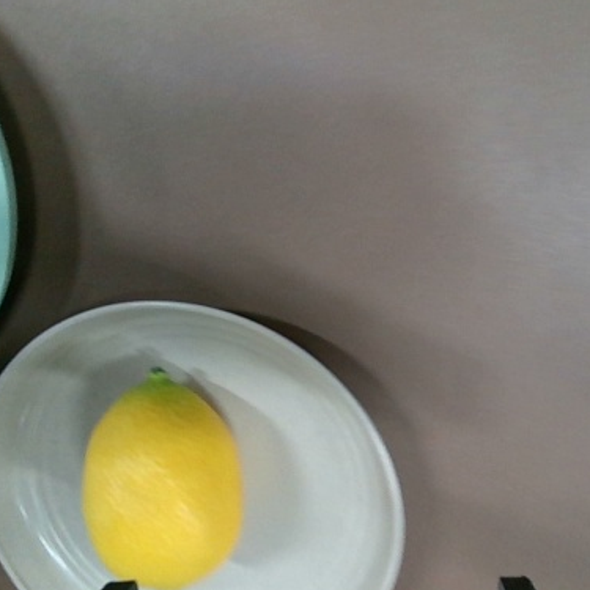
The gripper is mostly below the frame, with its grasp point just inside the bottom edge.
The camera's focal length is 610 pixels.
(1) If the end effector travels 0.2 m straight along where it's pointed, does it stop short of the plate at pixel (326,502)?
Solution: No
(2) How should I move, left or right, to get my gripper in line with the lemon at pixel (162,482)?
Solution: Left
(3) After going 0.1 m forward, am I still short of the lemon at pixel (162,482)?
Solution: No
